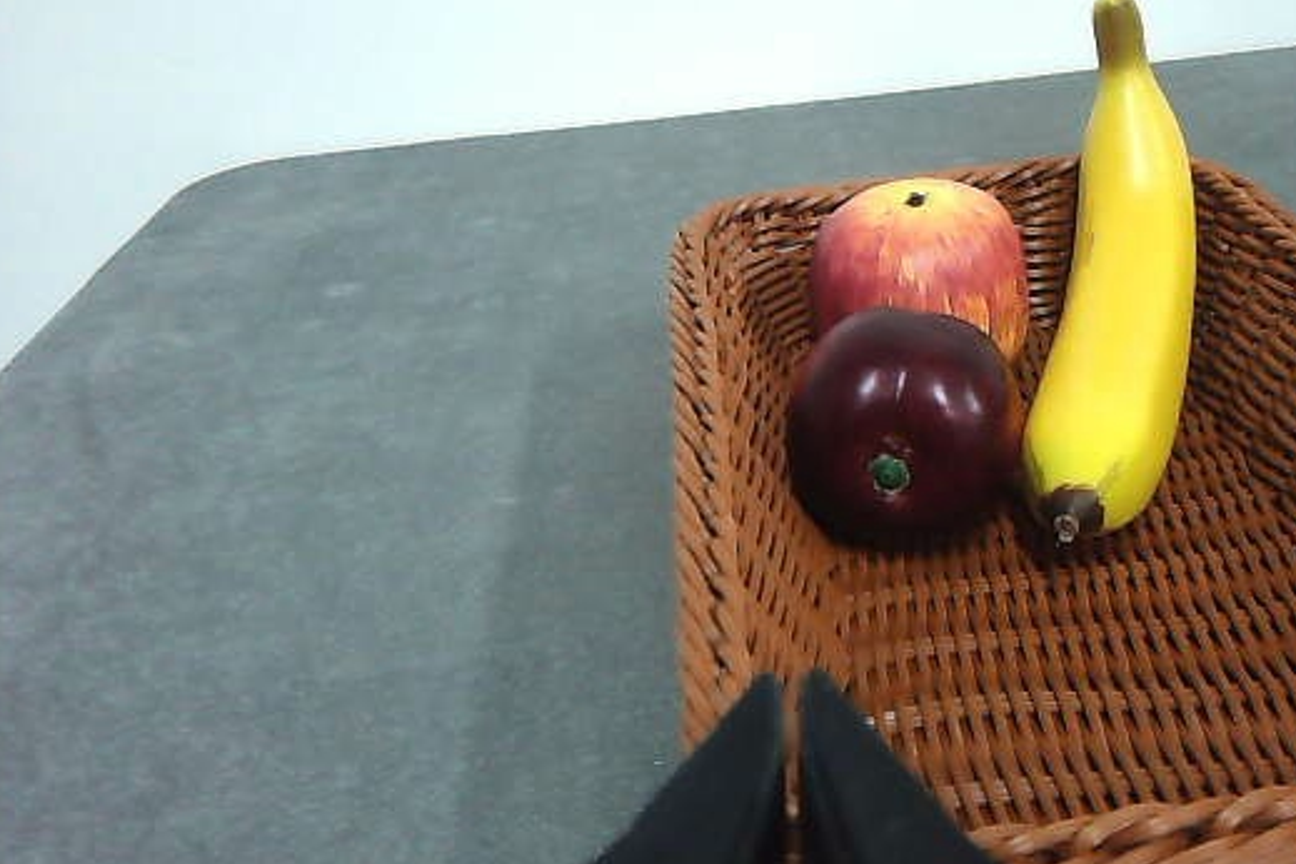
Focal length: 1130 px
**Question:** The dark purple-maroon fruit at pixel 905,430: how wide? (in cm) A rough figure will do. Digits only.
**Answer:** 6

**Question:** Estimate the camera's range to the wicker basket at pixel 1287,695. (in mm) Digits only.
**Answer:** 266

